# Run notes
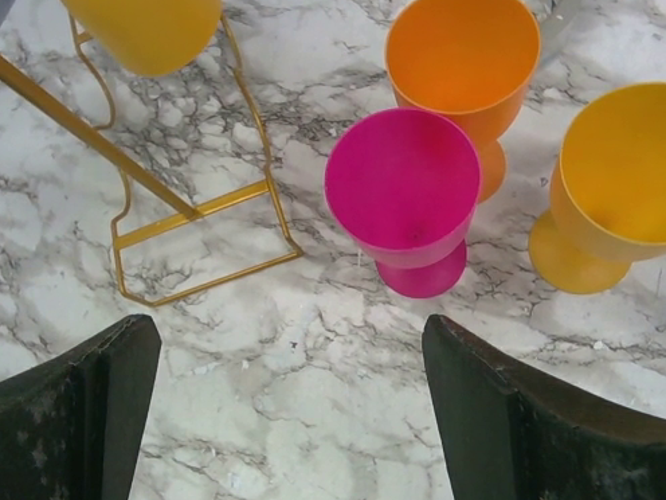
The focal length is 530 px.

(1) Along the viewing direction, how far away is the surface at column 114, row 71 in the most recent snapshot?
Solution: Around 0.565 meters
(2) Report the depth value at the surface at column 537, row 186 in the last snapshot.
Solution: Around 0.434 meters
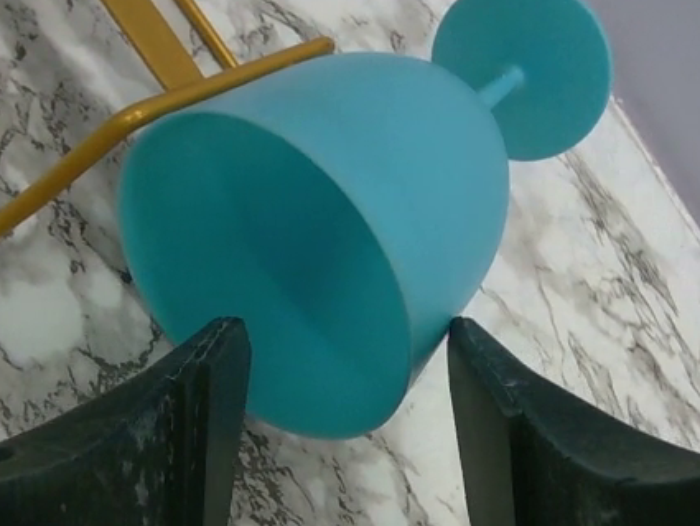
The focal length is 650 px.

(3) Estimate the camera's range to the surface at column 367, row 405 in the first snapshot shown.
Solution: Around 0.421 meters
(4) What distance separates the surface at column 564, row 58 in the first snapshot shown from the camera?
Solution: Around 0.456 meters
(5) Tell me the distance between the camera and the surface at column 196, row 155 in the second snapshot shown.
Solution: Around 0.158 meters
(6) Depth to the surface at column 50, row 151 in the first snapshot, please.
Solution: Around 0.559 meters
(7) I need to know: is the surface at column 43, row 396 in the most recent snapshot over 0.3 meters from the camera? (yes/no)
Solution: No
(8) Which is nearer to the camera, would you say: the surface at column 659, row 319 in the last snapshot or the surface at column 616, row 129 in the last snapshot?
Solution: The surface at column 659, row 319 in the last snapshot
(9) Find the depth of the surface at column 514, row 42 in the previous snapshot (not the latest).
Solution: Around 0.315 meters
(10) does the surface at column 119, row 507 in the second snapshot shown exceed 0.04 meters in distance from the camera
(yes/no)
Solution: Yes
